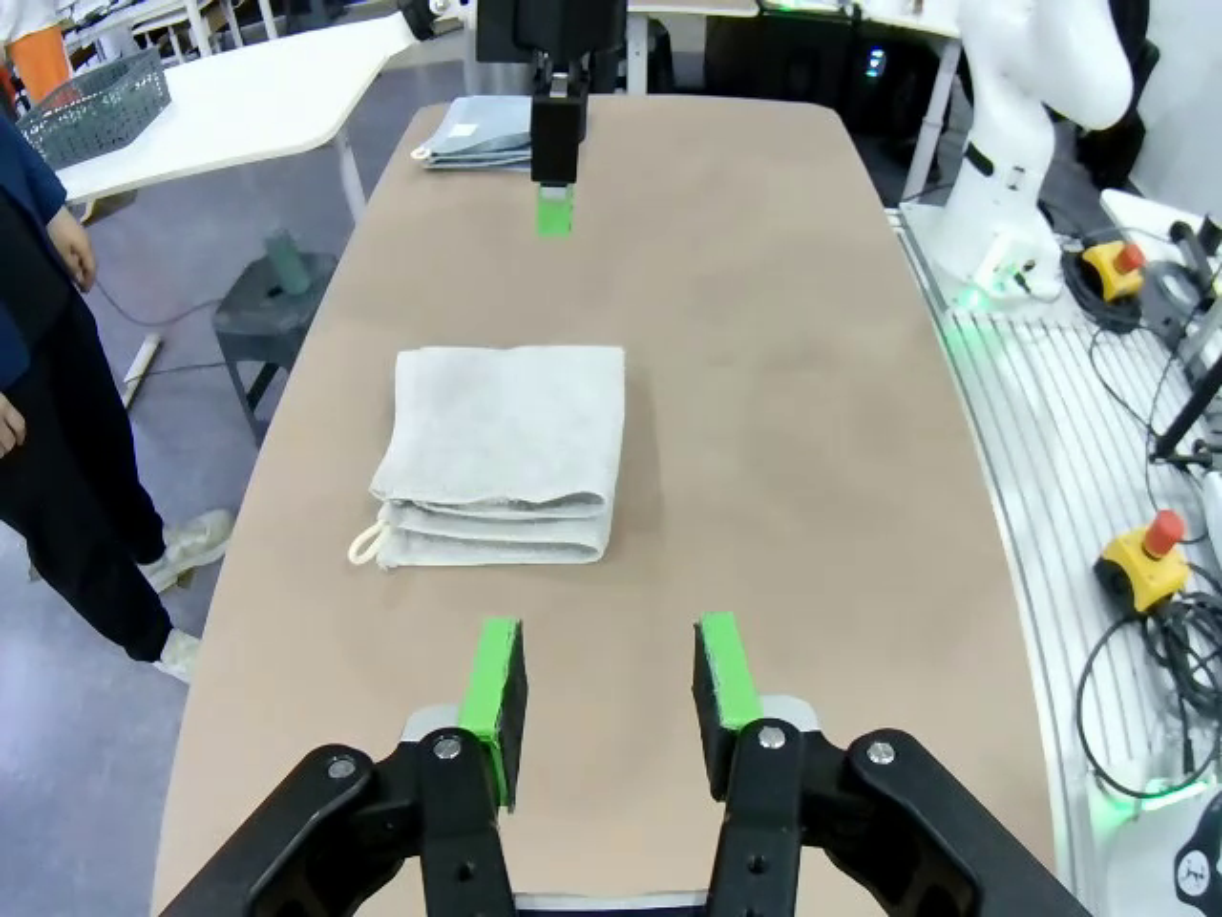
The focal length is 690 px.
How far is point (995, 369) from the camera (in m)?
0.766
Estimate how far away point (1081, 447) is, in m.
0.698
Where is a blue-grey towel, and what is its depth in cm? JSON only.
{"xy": [474, 134], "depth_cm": 78.9}
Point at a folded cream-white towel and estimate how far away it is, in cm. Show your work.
Position in the image: (501, 457)
Edge pixels: (384, 456), (621, 456)
Size in the image = 621 - 384 = 237 px
True size ~ 17.9 cm
Depth = focal length * true size / size in the image = 690 * 17.9 / 237 = 52.1 cm
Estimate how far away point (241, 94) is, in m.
1.033
